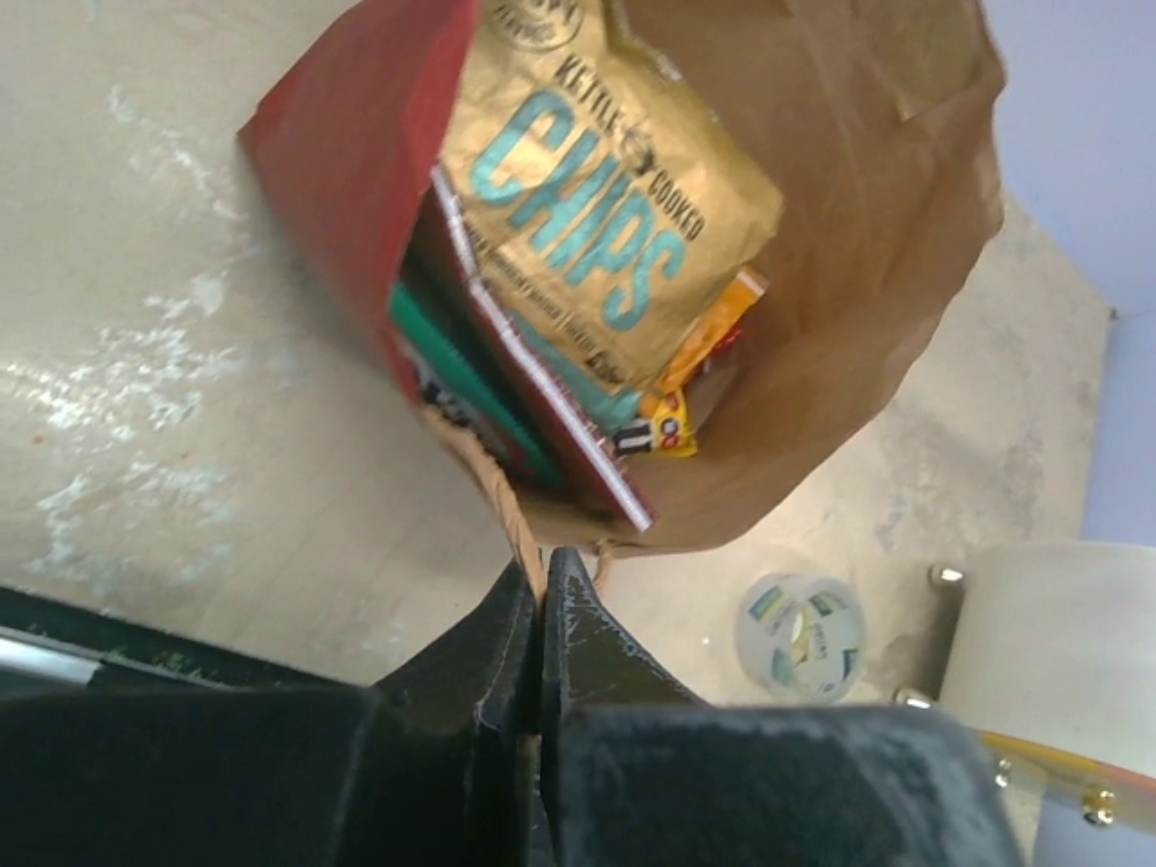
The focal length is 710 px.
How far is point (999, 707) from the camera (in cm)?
55.5
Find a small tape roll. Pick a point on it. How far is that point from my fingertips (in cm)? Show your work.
Where the fingertips would meet: at (548, 558), depth ≈ 14.8 cm
Small tape roll: at (806, 633), depth ≈ 56.7 cm
Forward = object depth − fingertip depth = 56.7 − 14.8 = 41.9 cm
Right of the fingertips ≈ 18.6 cm
Down from the fingertips ≈ 13.2 cm
Straight-line distance = √(forward² + right² + down²) = √(41.9² + 18.6² + 13.2²) = 47.7 cm
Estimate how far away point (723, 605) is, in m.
0.538
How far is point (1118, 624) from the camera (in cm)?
50.6
